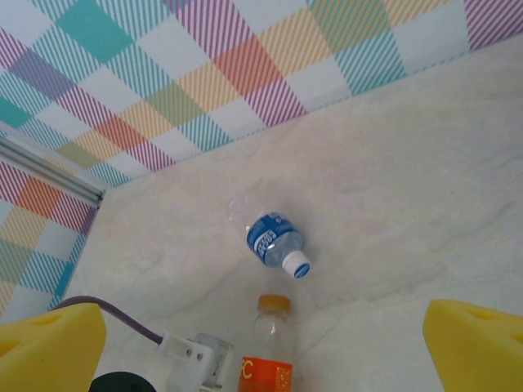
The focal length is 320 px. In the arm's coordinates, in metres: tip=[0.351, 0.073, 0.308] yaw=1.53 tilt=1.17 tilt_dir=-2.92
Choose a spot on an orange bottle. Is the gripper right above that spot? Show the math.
Orange bottle: pixel (267, 367)
Where the gripper would land: below the picture
Error right in the picture ≈ -0.140 m
Error up in the picture ≈ 0.028 m
Picture right, in the arm's axes = (cos(yaw), sin(yaw)) = (cos(1.53), sin(1.53)) = (0.041, 0.999)
Picture up, in the arm's axes = (-sin(yaw), cos(yaw)) = (-0.999, 0.041)
Move = error right × picture right + error up × picture up = -0.140 × (0.041, 0.999) + 0.028 × (-0.999, 0.041) = (-0.034, -0.139) m
Goal = tip + move = (0.351, 0.073) + (-0.034, -0.139) = (0.317, -0.066) m
Distance to move = √((-0.034)² + (-0.139)²) = 0.143 m
Lined up (within 0.02 m)? 0.143 ≥ 0.02, so no
